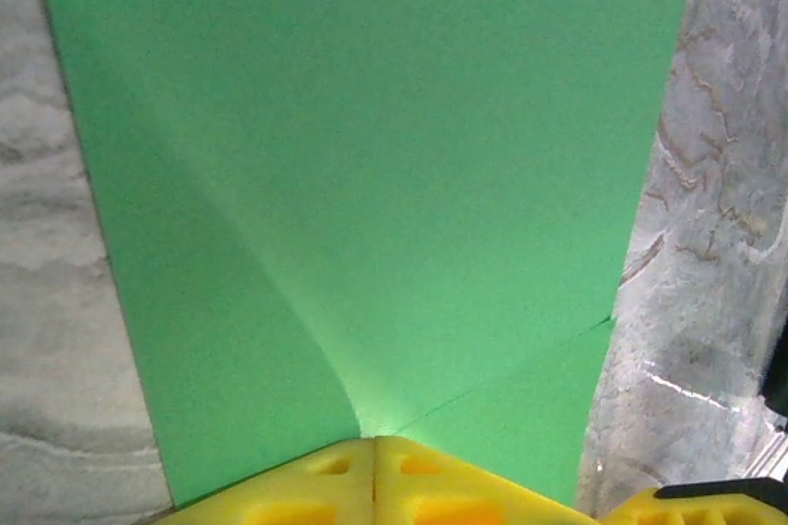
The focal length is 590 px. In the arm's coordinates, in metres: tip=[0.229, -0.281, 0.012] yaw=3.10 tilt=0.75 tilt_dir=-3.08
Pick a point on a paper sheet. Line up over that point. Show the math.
Paper sheet: pixel (369, 161)
Going straight down, the gripper lands at: (364, 466)
Error right in the picture ≈ -0.001 m
Error up in the picture ≈ 0.050 m
Picture right, in the arm's axes = (cos(yaw), sin(yaw)) = (cos(3.10), sin(3.10)) = (-0.999, 0.042)
Picture up, in the arm's axes = (-sin(yaw), cos(yaw)) = (-0.042, -0.999)
Move = error right × picture right + error up × picture up = -0.001 × (-0.999, 0.042) + 0.050 × (-0.042, -0.999) = (-0.001, -0.050) m
Target = tip + move = (0.229, -0.281) + (-0.001, -0.050) = (0.228, -0.331) m
Length of the move = √((-0.001)² + (-0.050)²) = 0.050 m
Already lined up (within 0.02 m)? 0.050 ≥ 0.02, so no
